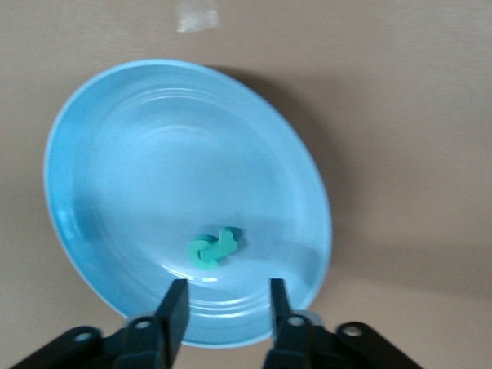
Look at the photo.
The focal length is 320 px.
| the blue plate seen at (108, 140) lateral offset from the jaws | 9 centimetres to the left |
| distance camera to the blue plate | 21 centimetres |
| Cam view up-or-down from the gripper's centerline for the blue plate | up |
